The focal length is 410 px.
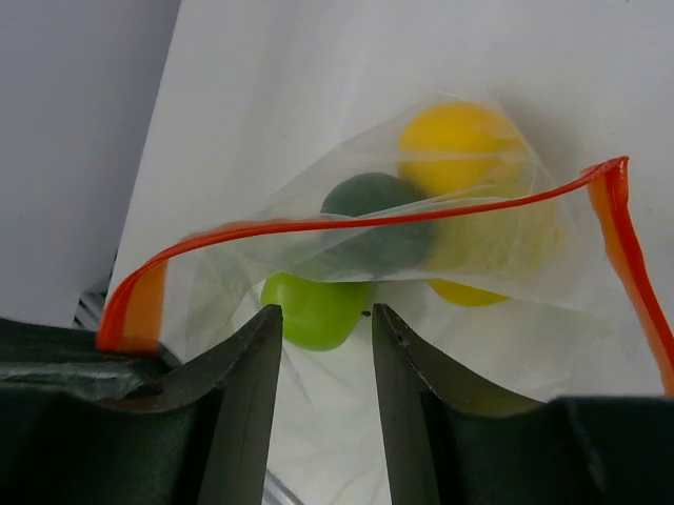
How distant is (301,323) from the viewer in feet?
0.863

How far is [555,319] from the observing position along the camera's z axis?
0.250 meters

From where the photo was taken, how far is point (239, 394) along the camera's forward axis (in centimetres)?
8.0

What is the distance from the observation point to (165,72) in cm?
55.8

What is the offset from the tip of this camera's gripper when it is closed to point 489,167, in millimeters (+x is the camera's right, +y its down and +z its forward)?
(91, -71, 86)

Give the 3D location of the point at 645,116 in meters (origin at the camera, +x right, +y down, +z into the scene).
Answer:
(0.175, -0.079, 0.231)

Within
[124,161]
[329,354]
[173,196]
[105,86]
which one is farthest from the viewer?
[124,161]

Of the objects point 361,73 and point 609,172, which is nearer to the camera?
point 609,172

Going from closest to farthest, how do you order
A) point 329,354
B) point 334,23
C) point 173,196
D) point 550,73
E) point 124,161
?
point 550,73 < point 329,354 < point 334,23 < point 173,196 < point 124,161

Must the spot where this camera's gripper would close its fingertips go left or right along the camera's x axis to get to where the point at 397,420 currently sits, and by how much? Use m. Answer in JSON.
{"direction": "right", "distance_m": 0.017}

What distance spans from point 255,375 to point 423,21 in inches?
12.77

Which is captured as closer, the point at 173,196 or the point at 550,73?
the point at 550,73

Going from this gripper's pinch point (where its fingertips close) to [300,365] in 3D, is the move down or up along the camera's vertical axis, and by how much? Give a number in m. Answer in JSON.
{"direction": "down", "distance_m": 0.078}

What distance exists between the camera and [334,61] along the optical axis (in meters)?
0.376

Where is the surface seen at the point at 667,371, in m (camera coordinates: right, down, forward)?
(0.174, 0.061, 0.215)

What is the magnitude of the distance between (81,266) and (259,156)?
1.295 ft

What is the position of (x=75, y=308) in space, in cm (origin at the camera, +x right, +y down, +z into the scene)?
(-41.4, 8.4, 64.7)

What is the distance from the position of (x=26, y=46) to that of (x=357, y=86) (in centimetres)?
43.9

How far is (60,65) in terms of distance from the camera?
532 millimetres

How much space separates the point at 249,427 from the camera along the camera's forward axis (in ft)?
0.286

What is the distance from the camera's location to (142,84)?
1.999 feet

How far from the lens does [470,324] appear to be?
0.920 ft

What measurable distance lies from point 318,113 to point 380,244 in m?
0.194

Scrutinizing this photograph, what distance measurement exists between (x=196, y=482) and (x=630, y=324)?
248mm

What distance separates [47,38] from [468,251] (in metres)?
0.586

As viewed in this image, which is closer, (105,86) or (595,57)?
(595,57)

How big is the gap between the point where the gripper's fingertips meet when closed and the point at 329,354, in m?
0.212
